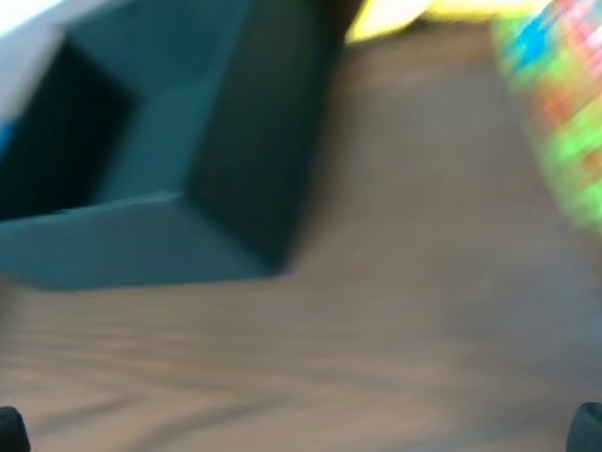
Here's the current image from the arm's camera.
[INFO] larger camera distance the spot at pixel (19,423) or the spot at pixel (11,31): The spot at pixel (11,31)
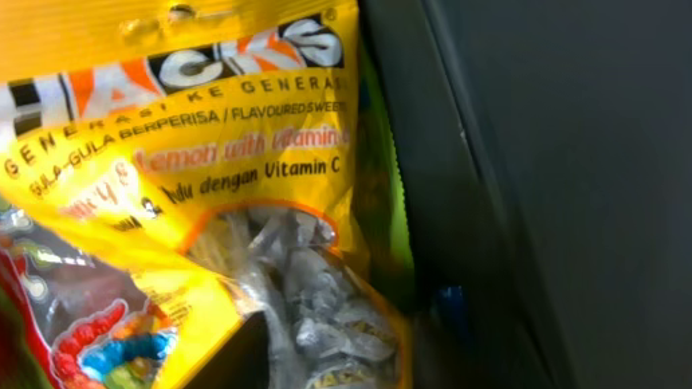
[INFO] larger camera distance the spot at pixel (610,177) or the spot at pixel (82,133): The spot at pixel (610,177)
